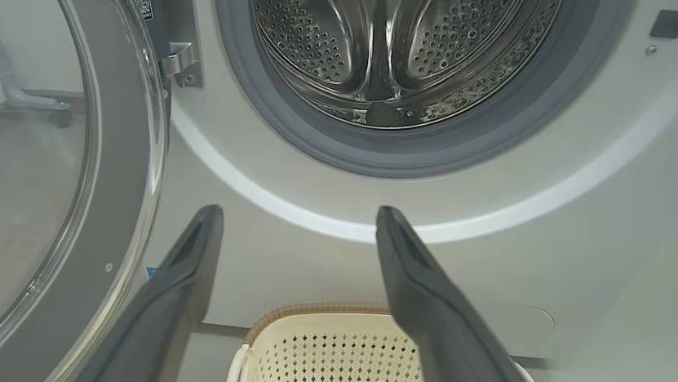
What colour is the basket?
The basket is cream.
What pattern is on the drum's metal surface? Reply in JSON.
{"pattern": "many small round holes"}
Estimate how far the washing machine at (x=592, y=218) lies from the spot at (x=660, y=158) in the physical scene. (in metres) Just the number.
0.080
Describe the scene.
A front-loading washing machine stands with its round door open to the left, showing an empty metal drum. Below it is a laundry basket, and two dark gripper fingers reach in from the bottom of the view.
